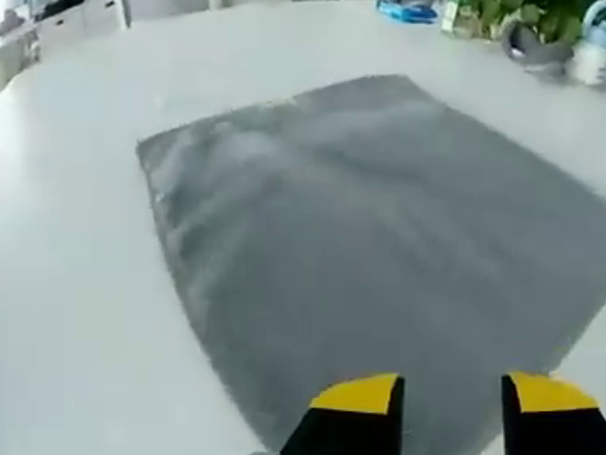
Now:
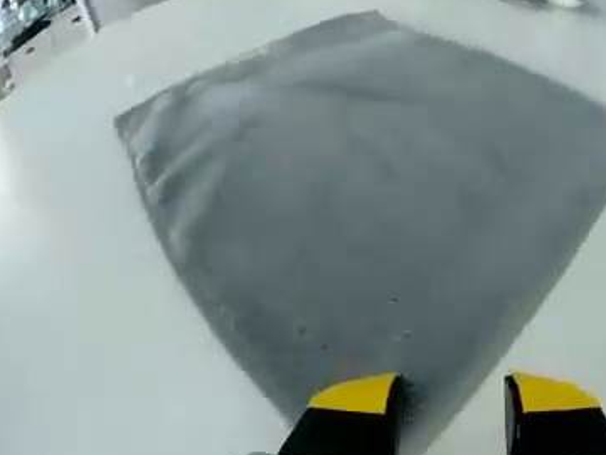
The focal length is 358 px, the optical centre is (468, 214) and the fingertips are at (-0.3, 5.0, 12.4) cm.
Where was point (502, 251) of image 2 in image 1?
[503, 345]
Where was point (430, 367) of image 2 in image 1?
[428, 442]
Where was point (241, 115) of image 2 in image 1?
[266, 170]
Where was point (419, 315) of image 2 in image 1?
[418, 390]
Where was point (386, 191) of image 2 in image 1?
[398, 270]
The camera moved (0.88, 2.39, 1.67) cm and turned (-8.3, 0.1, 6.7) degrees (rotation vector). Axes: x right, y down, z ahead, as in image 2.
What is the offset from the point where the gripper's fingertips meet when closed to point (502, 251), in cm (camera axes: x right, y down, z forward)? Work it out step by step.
Same point in image 1: (503, 345)
Lens distortion: too large to triangulate
Depth ≈ 18.1 cm
Right of the camera = (x − centre x) × depth / focal length = (502 − 468) × 18.1 / 358 = 1.7 cm
Down from the camera = (y − centre y) × depth / focal length = (251 − 214) × 18.1 / 358 = 1.9 cm
Offset = (right, down, depth) − fingertips = (1.7, 1.9, 18.1) − (-0.3, 5.0, 12.4) = (2.0, -3.1, 5.7) cm
Between the fingers? no
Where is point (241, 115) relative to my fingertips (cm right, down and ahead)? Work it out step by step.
Same point in image 1: (266, 170)
Lens distortion: too large to triangulate
Depth ≈ 22.8 cm
Right of the camera ≈ -17.5 cm
Down from the camera ≈ -7.6 cm
Offset = (right, down, depth) − fingertips = (-17.5, -7.6, 22.8) − (-0.3, 5.0, 12.4) = (-17.2, -12.6, 10.4) cm
Between the fingers? no
